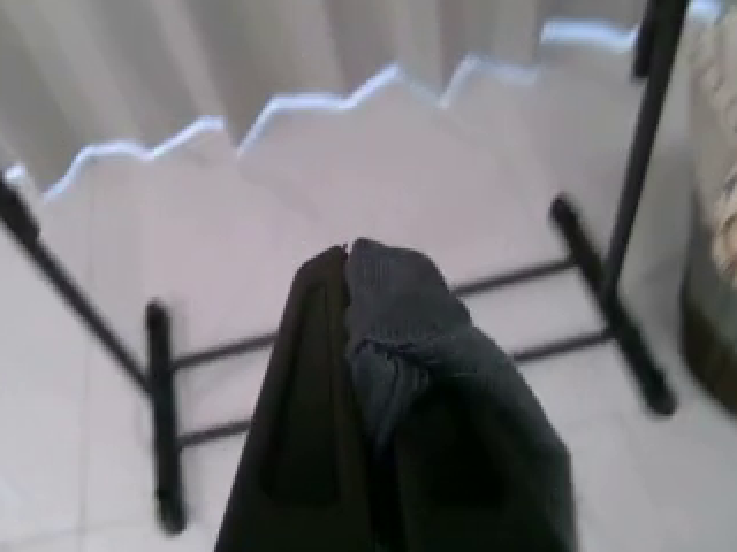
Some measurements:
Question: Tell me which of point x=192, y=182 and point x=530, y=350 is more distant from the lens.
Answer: Point x=192, y=182.

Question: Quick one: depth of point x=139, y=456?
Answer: 1.13 m.

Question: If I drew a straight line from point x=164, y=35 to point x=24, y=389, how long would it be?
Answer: 0.69 m.

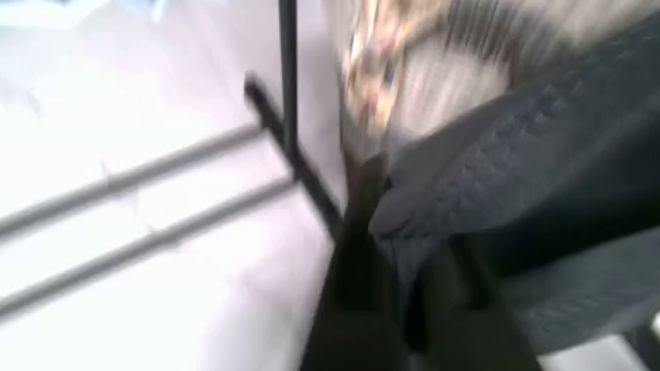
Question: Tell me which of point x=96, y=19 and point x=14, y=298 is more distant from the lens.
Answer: Point x=96, y=19.

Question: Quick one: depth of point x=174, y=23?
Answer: 1.10 m.

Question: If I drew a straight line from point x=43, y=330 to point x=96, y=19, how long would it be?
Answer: 0.72 m.

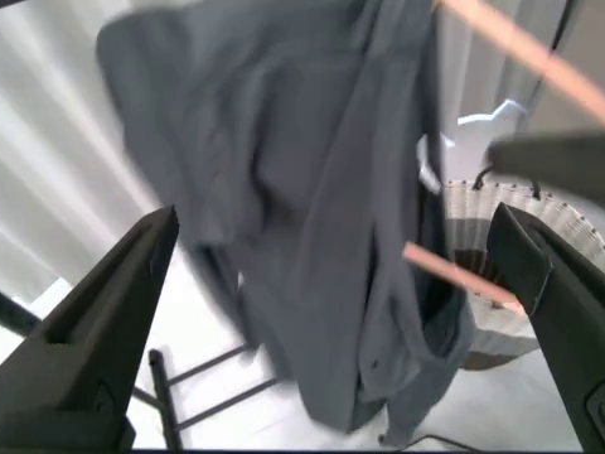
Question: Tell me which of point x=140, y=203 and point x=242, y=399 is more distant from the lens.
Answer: Point x=140, y=203.

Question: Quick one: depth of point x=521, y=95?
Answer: 1.76 m.

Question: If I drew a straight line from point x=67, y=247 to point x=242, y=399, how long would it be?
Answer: 0.82 m.

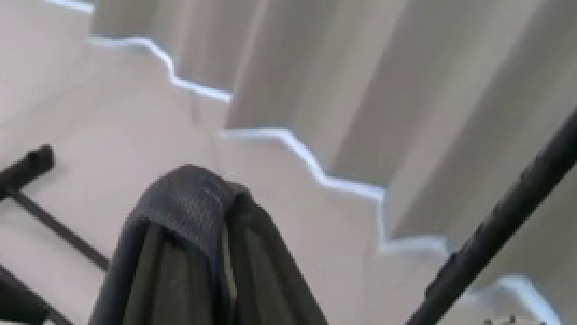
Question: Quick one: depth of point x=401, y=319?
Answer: 1.33 m.

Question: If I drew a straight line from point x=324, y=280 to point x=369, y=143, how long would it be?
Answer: 0.31 m.

